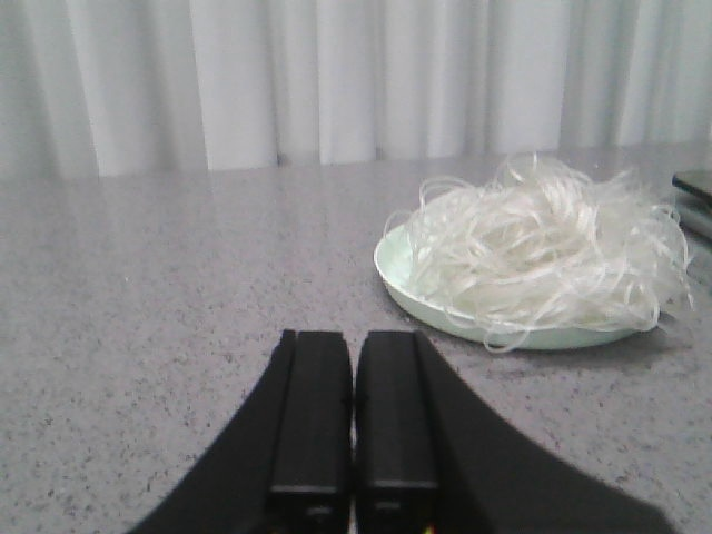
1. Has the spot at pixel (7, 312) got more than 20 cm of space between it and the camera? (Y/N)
Y
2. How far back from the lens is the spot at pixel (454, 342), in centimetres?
Approximately 29.8 cm
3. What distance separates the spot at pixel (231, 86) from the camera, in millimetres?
Approximately 667 mm
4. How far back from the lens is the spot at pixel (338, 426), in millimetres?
Approximately 84 mm
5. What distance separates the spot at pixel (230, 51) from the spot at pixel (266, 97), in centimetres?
Approximately 6.7 cm
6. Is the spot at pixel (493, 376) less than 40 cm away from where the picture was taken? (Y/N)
Y
